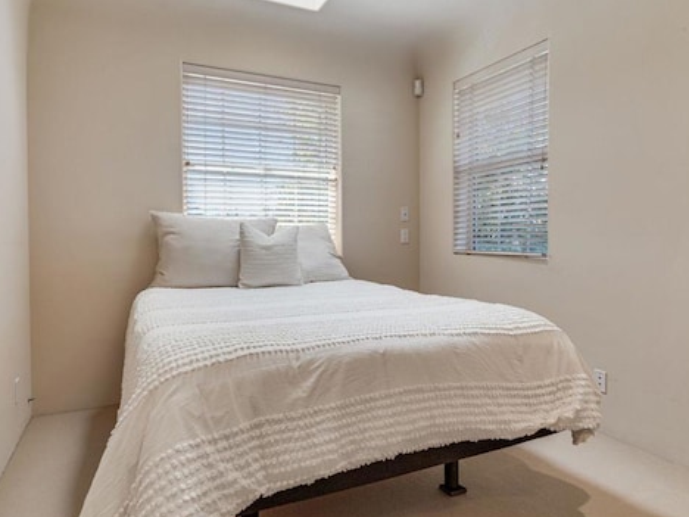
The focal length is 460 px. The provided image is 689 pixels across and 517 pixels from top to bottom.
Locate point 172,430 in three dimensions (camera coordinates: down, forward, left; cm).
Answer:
(39, 108, 39)

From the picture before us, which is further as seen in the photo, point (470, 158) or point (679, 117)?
point (470, 158)

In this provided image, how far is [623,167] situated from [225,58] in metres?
2.48

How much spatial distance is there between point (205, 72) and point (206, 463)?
2.64 meters

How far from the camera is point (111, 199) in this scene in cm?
279

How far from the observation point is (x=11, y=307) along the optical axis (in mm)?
2194

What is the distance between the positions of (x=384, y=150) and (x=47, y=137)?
2252 mm

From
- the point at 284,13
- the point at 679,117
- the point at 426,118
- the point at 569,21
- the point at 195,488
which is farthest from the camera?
the point at 426,118

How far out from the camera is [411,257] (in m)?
3.71

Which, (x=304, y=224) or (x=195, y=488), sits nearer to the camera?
(x=195, y=488)

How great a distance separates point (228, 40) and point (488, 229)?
216 cm

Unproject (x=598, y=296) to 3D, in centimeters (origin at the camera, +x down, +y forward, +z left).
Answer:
(19, 234, -130)

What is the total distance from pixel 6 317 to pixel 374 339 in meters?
1.77

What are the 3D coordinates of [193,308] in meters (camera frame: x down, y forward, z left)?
(0.20, 1.92, 0.63)

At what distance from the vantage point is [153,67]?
286cm

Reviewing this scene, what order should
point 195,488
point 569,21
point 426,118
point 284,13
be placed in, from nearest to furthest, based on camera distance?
1. point 195,488
2. point 569,21
3. point 284,13
4. point 426,118

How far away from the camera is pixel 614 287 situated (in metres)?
2.26

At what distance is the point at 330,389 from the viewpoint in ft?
4.21

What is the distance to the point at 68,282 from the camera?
2716mm

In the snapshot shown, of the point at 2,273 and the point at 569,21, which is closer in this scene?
the point at 2,273

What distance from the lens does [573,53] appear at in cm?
240

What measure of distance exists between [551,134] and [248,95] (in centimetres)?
198

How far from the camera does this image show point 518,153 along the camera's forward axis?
2.80 meters
